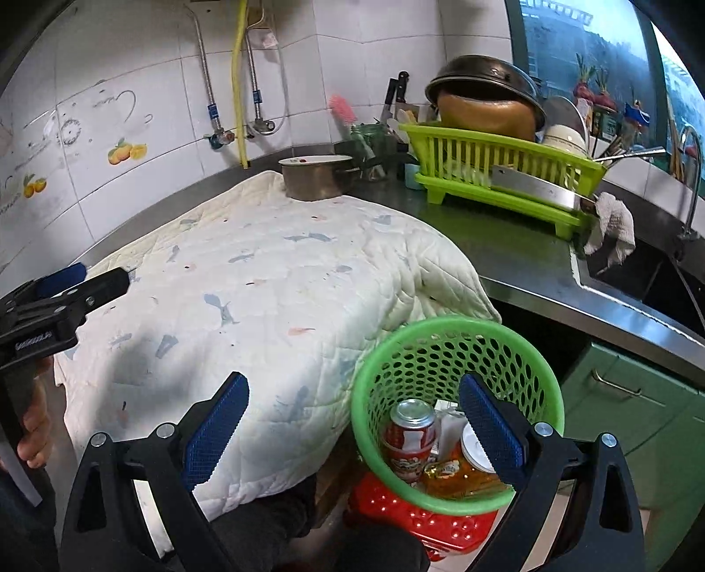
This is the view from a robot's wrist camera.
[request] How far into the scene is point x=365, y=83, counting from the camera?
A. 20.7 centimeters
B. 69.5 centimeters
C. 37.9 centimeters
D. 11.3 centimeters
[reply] B
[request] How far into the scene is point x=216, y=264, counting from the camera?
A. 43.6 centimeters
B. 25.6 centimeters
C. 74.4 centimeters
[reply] A
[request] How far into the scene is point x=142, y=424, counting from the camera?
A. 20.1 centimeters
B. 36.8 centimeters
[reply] A
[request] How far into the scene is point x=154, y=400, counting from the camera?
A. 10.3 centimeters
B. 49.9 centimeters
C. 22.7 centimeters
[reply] C
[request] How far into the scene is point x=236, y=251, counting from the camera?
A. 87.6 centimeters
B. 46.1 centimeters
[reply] B
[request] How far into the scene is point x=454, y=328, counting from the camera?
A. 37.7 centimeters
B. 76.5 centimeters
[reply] A
